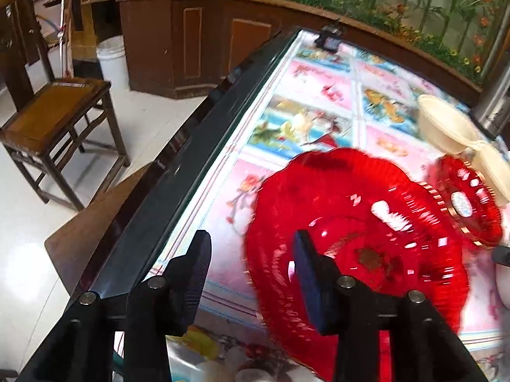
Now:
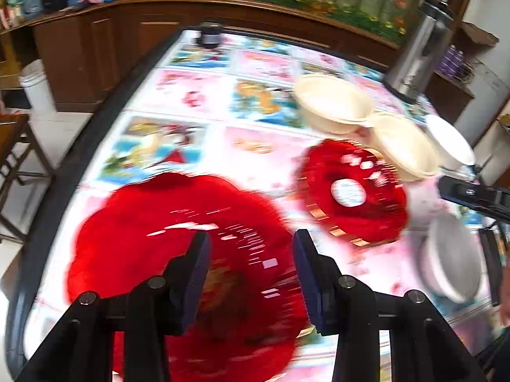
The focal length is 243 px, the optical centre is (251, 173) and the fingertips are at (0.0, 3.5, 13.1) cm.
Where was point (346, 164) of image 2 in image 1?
[460, 180]
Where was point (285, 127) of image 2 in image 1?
[411, 137]
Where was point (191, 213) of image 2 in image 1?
[370, 191]
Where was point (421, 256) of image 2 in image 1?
[497, 272]
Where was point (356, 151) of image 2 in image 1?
[467, 170]
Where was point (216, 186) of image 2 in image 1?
[393, 172]
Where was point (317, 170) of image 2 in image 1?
[445, 180]
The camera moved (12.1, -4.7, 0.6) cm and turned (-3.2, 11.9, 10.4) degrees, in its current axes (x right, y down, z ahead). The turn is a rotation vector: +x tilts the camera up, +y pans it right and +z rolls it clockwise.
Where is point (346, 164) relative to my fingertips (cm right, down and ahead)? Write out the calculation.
Match in image 1: (460, 180)
Lens distortion: too large to triangulate
Depth by eye ~ 31.9 cm
Right of the camera ~ 13.2 cm
Down from the camera ~ -1.2 cm
Offset = (right, down, depth) - fingertips = (13.2, -1.2, 31.9) - (0.0, 3.5, 13.1) = (13.2, -4.7, 18.8) cm
Between the fingers? no
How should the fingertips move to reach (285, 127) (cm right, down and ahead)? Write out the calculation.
Match in image 1: (411, 137)
Lens distortion: too large to triangulate
Depth by eye ~ 36.7 cm
Right of the camera = (x - centre x) * depth / focal length = (285 - 251) * 36.7 / 243 = 5.1 cm
Down from the camera = (y - centre y) * depth / focal length = (127 - 173) * 36.7 / 243 = -6.9 cm
Offset = (right, down, depth) - fingertips = (5.1, -6.9, 36.7) - (0.0, 3.5, 13.1) = (5.1, -10.4, 23.6) cm
Between the fingers? no
